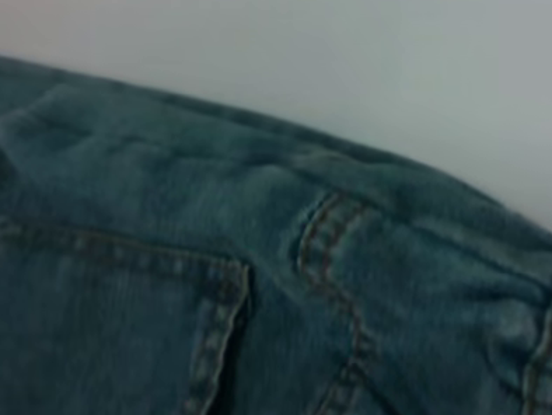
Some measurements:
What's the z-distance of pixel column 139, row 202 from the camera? 0.273 m
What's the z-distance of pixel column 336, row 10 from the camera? 0.304 m
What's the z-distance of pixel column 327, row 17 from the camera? 0.304 m
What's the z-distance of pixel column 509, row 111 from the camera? 0.265 m
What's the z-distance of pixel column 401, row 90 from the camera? 0.281 m
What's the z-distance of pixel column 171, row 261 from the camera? 0.264 m
